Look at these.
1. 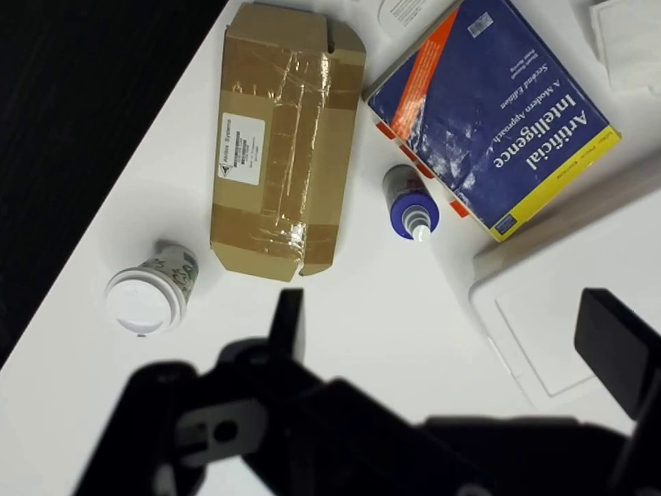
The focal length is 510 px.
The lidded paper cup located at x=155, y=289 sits 0.56 m from the camera.
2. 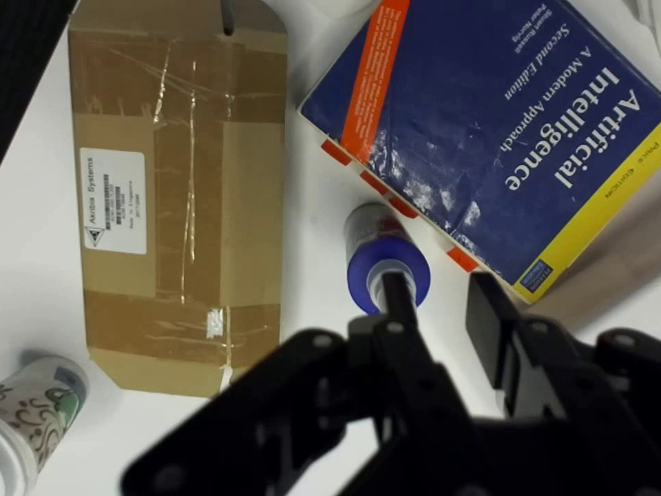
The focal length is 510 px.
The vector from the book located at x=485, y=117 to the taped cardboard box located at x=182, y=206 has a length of 0.23 m.
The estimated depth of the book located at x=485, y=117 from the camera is 0.38 m.
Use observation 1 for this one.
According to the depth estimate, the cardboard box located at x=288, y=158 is 0.57 m from the camera.
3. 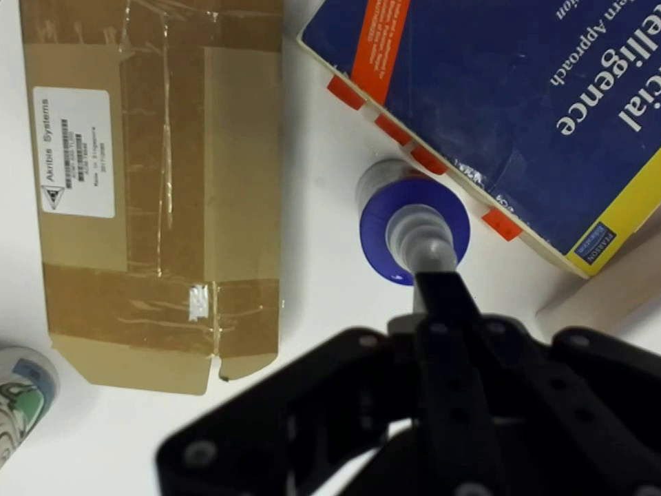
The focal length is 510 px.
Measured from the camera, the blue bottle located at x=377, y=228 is 0.22 m away.
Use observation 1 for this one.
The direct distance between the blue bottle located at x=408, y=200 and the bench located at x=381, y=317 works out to 0.25 m.
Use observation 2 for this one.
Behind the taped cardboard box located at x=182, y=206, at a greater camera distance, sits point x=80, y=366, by 0.09 m.
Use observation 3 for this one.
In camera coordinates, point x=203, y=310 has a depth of 0.31 m.
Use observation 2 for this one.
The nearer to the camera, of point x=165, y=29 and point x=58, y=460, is point x=165, y=29.
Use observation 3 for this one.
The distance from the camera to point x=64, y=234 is 0.32 m.
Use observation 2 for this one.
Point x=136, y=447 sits 0.48 m from the camera.
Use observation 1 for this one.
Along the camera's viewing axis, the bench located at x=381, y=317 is 0.71 m out.
